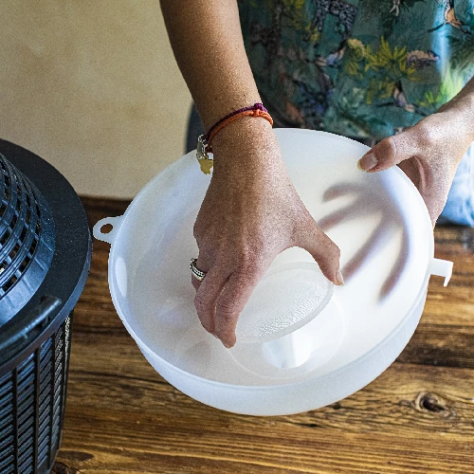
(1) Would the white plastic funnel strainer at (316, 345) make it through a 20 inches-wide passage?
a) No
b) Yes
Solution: b) Yes
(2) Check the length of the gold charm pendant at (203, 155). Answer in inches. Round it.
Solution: 1 inch
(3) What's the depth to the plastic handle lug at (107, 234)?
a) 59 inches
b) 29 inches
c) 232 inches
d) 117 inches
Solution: b) 29 inches
